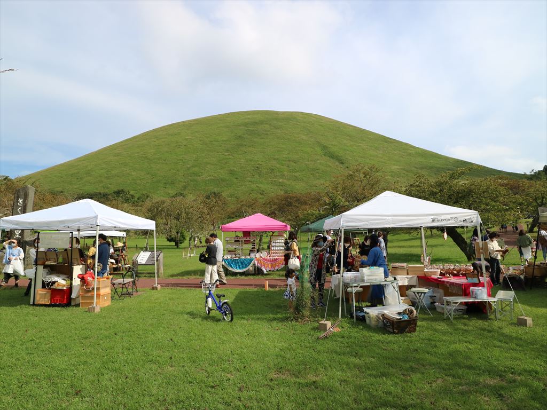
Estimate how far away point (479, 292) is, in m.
7.379
